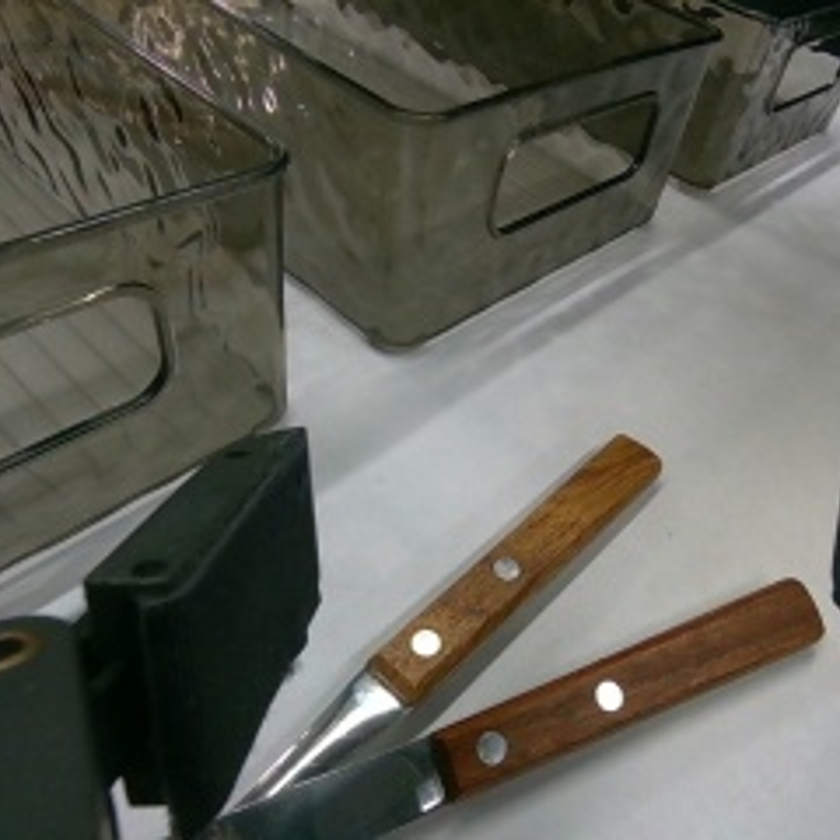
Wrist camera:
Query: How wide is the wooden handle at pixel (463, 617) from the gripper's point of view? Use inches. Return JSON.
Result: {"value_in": 0.5}
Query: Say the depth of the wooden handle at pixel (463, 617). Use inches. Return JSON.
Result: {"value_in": 6.4}
